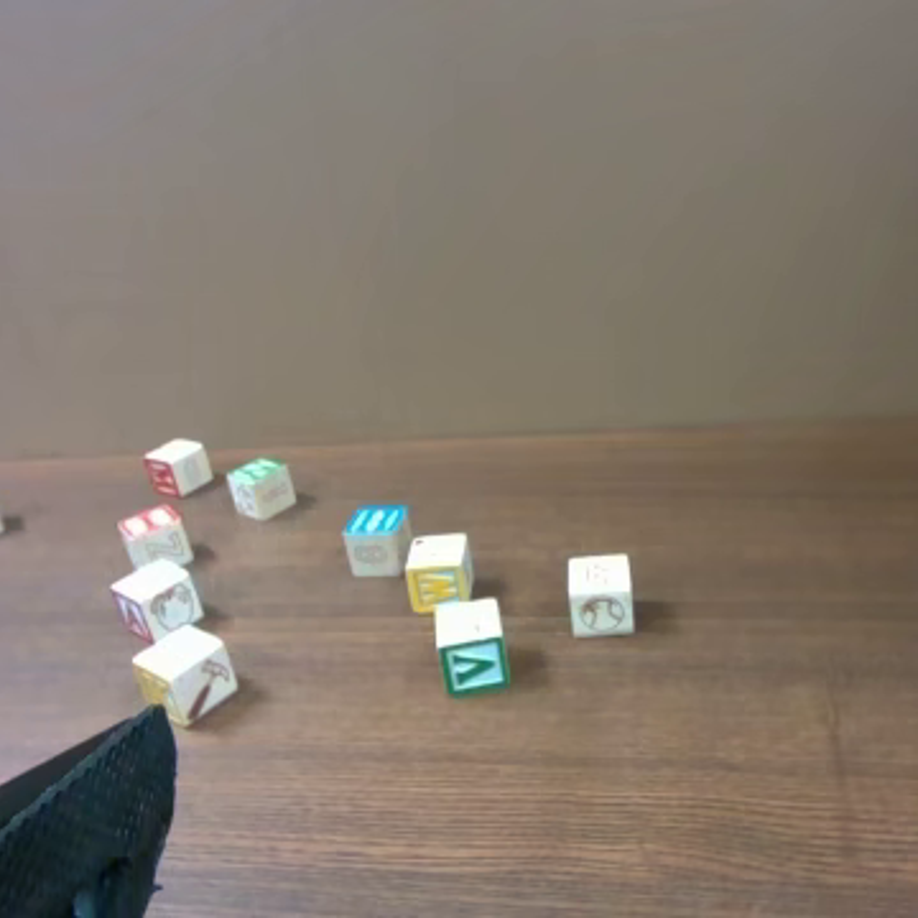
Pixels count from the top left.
Operator: In the camera image, with column numbers increasing leftward, does the small wooden cube near (182, 666) have a larger or smaller column number than the gripper?
Robot: Larger.
Operator: If the small wooden cube near (182, 666) tows the green-faced cube near (470, 646) behind it, which way is the pair heading in the image, left or right?
Robot: Left.
Operator: In the camera's view, which way, right or left, should the green-faced cube near (470, 646) be pushed to move it away from the gripper?
Robot: Left.
